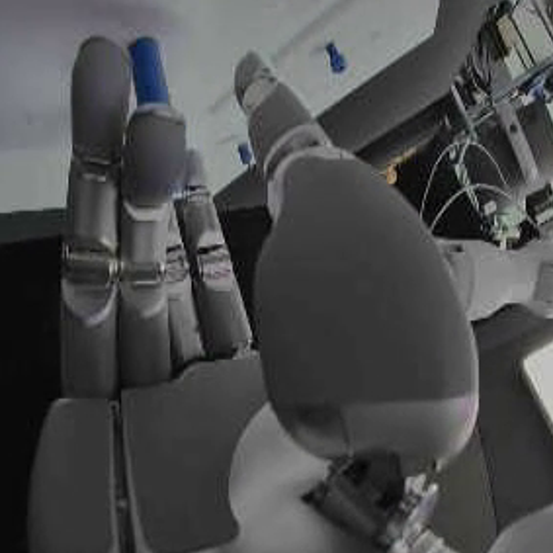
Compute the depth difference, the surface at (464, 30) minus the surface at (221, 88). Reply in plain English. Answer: 7.9 centimetres more distance.
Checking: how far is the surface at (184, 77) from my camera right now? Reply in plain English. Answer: The camera is 14.5 centimetres from the surface at (184, 77).
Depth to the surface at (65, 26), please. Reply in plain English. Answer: The depth is 6.7 centimetres.
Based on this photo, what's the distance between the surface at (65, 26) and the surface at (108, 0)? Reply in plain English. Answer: It's about 2.2 centimetres.
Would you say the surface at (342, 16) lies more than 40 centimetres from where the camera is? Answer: Nope
